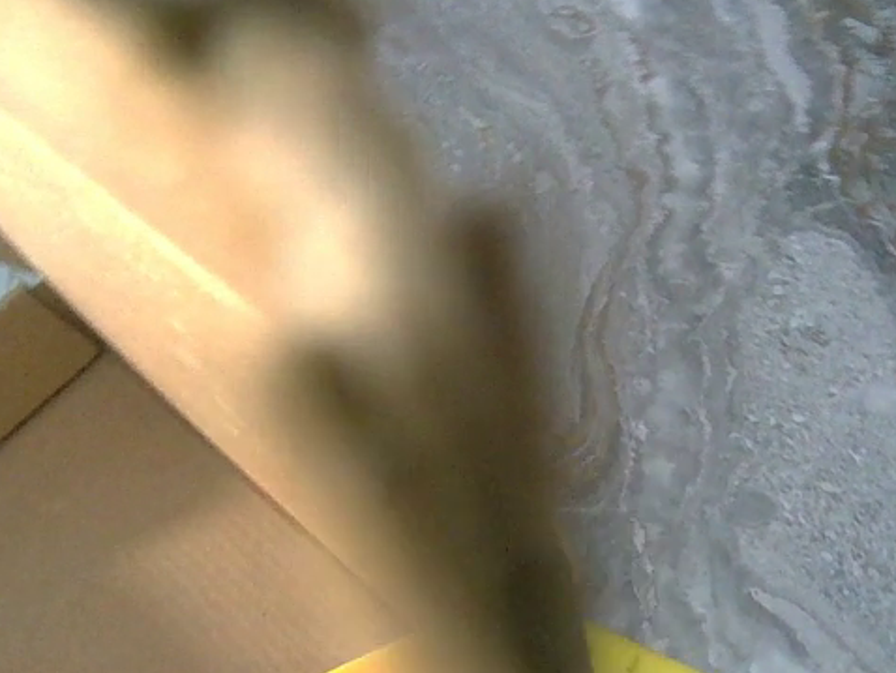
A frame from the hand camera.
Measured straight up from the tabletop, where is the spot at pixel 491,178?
0 cm
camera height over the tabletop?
22 cm
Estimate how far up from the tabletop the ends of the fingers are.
12 cm
